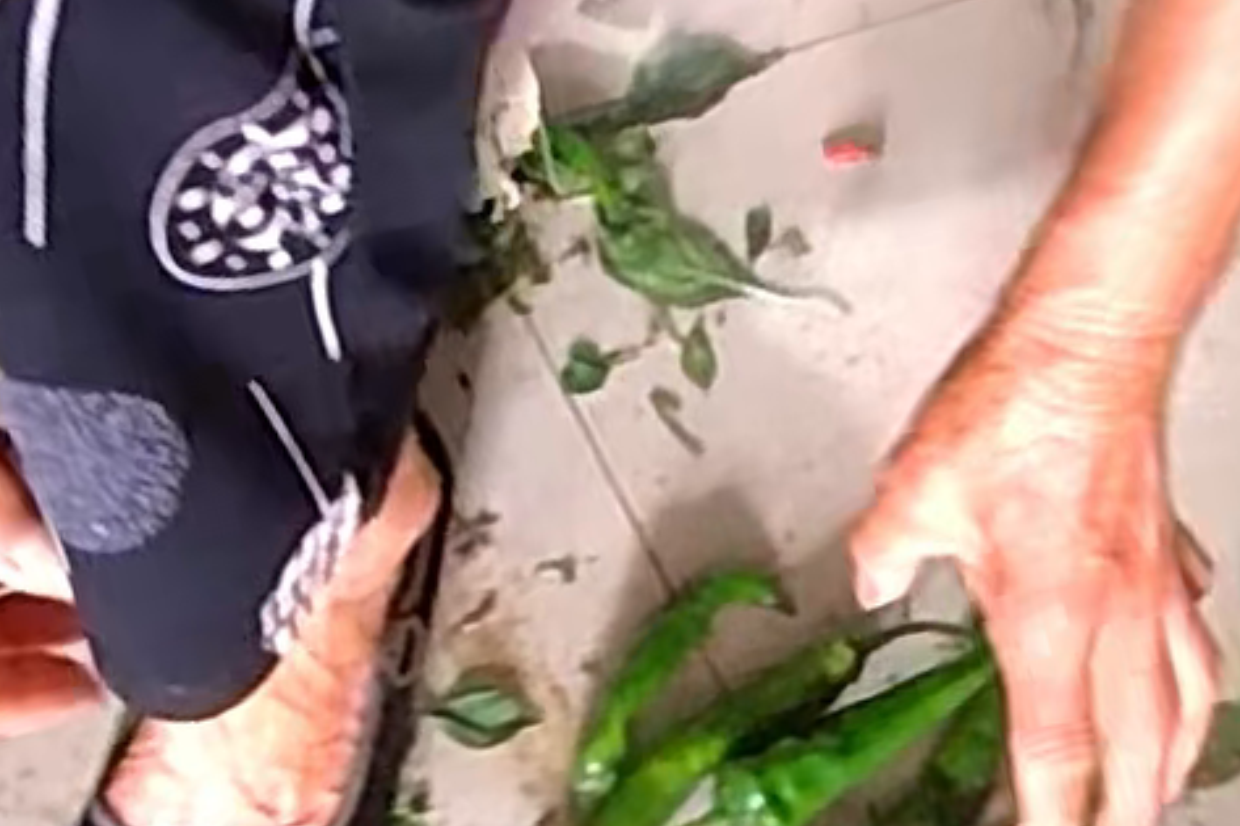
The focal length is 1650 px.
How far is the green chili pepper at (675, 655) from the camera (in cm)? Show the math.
Edge pixels: (570, 780), (780, 577)
Physical span ≈ 10.0 cm
Span in pixels = √((780 − 570)² + (780 − 577)²) = 292 px
Distance = focal length × physical span ÷ span in pixels = 1650 × 10.0 ÷ 292 = 56.5 cm
